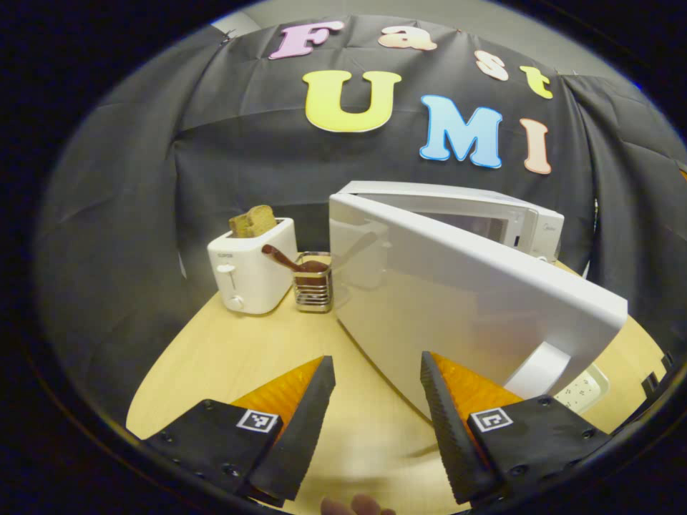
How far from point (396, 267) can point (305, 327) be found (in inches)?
10.70

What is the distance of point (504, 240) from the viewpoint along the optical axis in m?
0.34

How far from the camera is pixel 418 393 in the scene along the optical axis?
204 millimetres

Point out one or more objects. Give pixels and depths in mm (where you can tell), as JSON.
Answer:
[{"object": "white toaster", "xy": [250, 266], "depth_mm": 394}, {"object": "wire utensil holder", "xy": [313, 290]}, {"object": "white microwave", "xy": [490, 207], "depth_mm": 314}, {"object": "wooden table", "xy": [232, 357], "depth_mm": 322}, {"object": "small white tray", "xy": [580, 390]}]

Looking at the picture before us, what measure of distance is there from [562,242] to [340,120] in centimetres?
119.6

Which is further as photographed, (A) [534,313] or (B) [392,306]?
(B) [392,306]

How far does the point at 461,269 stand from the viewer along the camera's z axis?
5.35 inches

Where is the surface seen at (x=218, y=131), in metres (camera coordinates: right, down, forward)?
(-0.490, -0.525, 0.635)

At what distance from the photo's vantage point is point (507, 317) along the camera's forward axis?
0.10 meters

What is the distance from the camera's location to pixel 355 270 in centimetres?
29.4

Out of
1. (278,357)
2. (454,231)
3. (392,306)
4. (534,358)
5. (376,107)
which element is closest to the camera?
(534,358)

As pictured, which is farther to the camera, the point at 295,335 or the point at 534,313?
the point at 295,335

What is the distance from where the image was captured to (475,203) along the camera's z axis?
12.39 inches

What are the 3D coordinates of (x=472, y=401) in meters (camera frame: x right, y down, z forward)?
(0.057, 0.077, 0.073)

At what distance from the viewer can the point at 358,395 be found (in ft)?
0.87

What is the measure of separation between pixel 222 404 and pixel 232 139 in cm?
88.3

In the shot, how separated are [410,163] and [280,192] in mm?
476

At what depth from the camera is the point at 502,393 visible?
0.07 metres
